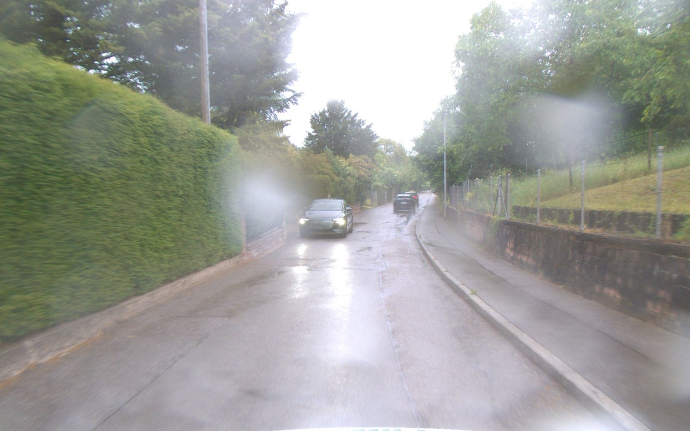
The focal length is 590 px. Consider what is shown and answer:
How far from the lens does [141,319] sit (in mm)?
7750

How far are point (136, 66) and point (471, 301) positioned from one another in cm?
1352

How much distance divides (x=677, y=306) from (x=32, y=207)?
677 cm

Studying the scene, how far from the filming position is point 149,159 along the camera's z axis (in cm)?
803

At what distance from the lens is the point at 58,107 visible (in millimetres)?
5570

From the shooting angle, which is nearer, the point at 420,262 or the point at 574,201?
the point at 574,201

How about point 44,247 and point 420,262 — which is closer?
point 44,247

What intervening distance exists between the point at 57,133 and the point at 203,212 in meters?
5.44

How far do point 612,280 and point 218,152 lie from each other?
7.42 m

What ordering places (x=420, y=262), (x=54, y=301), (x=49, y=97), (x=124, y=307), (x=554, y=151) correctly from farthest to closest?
(x=554, y=151)
(x=420, y=262)
(x=124, y=307)
(x=54, y=301)
(x=49, y=97)

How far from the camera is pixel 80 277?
6.35 m

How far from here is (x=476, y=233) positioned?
19.3 metres

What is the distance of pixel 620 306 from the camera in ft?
26.0

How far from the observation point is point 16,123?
16.5 ft

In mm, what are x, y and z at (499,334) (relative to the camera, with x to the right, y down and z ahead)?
(1907, 1402, 7238)

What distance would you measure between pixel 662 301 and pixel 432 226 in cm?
2133

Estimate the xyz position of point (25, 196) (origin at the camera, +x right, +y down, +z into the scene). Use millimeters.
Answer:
(-2868, -161, 5295)

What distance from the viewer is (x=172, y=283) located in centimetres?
956

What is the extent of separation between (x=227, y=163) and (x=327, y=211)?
38.0ft

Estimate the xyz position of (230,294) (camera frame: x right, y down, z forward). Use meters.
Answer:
(-1.93, 1.28, 9.94)

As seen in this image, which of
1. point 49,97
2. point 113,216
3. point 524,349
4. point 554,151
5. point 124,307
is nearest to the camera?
point 49,97

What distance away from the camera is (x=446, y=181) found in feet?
114

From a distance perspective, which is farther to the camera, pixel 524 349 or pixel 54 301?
pixel 524 349
